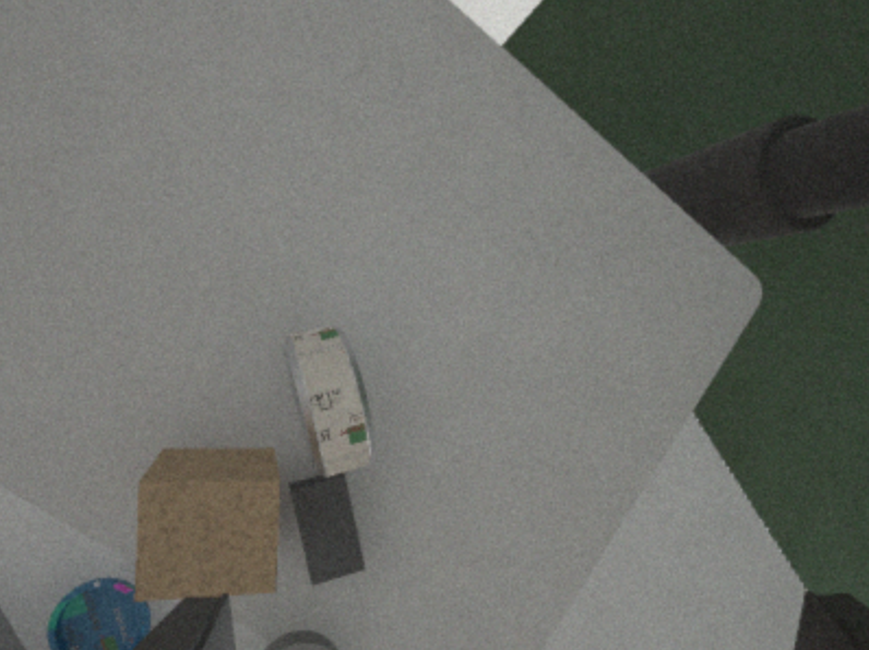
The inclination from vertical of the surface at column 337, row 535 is 90°.
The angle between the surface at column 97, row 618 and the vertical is 90°.
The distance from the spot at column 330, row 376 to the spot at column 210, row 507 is 8.8 centimetres.
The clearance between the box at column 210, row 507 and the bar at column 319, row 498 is 1.0 centimetres.
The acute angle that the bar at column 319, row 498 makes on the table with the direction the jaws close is 78°.
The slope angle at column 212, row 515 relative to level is 0°.
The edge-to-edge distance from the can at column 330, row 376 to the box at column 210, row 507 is 1.9 centimetres.
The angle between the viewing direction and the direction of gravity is 15°.
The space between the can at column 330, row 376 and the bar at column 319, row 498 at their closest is 1.4 centimetres.
